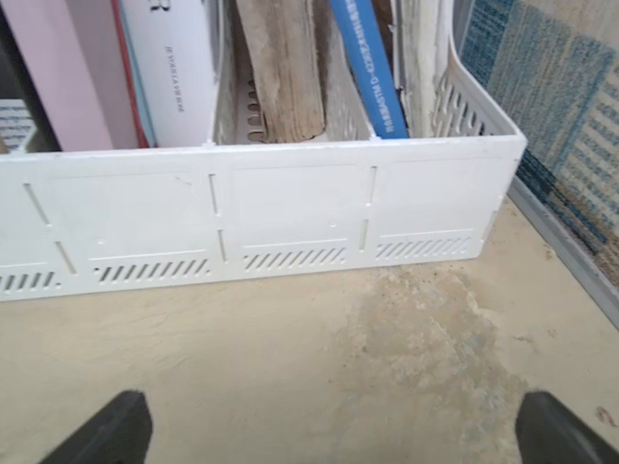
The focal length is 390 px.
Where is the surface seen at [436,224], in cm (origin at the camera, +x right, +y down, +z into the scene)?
(7.7, -0.5, 23.4)

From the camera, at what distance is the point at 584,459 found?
74 millimetres

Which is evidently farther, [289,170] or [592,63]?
[592,63]

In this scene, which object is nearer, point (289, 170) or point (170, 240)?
point (289, 170)

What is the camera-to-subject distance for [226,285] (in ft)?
0.808

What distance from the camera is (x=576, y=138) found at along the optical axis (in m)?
0.317

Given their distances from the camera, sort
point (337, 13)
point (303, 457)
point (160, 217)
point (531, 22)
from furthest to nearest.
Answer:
point (531, 22), point (160, 217), point (303, 457), point (337, 13)

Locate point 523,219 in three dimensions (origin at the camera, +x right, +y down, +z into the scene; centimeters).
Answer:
(16.3, -1.0, 28.8)

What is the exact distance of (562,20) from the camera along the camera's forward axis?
1.011 feet

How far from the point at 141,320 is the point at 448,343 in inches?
6.79

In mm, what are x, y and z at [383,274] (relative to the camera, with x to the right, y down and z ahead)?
(49, 24, 254)

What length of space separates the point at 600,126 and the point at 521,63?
10.7 centimetres

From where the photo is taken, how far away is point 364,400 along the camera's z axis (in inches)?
7.94

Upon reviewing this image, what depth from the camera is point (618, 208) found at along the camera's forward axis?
11.42 inches

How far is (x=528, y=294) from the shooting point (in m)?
0.244

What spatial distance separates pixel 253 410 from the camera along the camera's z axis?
0.650 ft

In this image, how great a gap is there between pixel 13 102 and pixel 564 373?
0.327 meters

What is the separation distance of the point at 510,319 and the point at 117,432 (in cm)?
21.5

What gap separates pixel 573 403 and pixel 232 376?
174 mm

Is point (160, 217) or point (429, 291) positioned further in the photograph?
point (429, 291)

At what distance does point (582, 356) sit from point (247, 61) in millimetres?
295

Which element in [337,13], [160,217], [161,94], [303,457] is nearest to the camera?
[337,13]

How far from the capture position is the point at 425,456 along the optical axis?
0.185m
